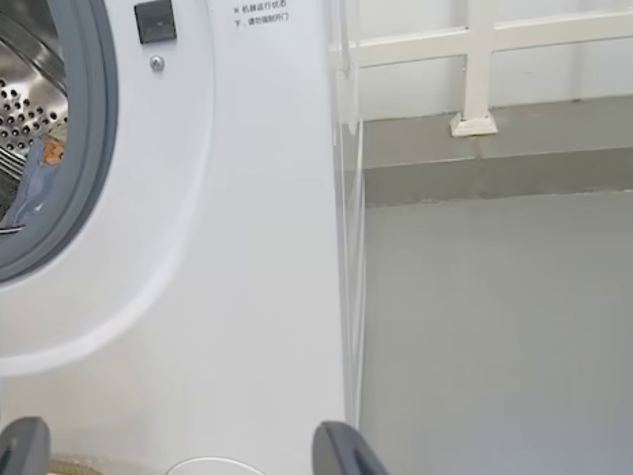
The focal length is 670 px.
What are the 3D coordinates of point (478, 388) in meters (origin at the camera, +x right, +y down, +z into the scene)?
(0.160, 0.154, 0.713)

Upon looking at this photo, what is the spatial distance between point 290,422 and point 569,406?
0.331 meters

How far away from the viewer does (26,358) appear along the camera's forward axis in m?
0.482

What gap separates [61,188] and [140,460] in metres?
0.226

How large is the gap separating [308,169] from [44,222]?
0.603 feet

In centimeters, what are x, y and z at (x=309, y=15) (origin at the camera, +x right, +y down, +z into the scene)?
(-0.5, -11.0, 35.7)

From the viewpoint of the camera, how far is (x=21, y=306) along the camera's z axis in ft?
1.544

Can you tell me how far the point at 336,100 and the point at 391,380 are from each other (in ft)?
1.338

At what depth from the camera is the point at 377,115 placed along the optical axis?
3.610 feet

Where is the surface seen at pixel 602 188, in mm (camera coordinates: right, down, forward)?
(378, -61, 1029)

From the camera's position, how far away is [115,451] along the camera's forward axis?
1.638 feet

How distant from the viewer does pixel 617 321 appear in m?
0.800

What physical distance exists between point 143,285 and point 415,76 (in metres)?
0.729

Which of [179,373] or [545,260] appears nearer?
[179,373]

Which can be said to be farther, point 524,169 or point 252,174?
point 524,169

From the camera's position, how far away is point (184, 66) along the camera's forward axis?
0.383 metres

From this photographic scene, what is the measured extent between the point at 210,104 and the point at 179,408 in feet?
0.725

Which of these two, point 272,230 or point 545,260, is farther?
point 545,260

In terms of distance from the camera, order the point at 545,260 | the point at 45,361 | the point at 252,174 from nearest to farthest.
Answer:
the point at 252,174 < the point at 45,361 < the point at 545,260

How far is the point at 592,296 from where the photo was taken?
0.843 m

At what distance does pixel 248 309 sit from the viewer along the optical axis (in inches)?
17.04

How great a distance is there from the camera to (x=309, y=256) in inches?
16.33

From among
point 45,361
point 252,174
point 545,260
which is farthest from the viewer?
point 545,260
